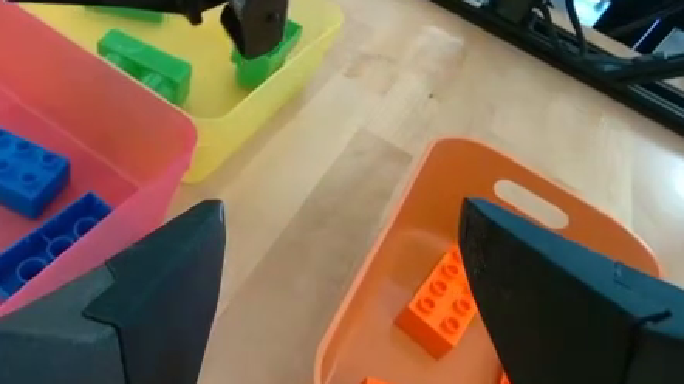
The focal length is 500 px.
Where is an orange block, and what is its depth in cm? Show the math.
Pixel: (437, 315)
Edge pixels: (423, 285), (470, 321)
Size in the image = sqrt((470 - 423)^2 + (321 - 285)^2) = 59 px
True size ≈ 3.1 cm
Depth = focal length * true size / size in the image = 500 * 3.1 / 59 = 26.3 cm
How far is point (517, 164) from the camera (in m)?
0.30
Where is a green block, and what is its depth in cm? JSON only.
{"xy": [152, 65], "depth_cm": 33.2}
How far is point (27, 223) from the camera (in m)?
0.27
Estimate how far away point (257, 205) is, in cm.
32.1
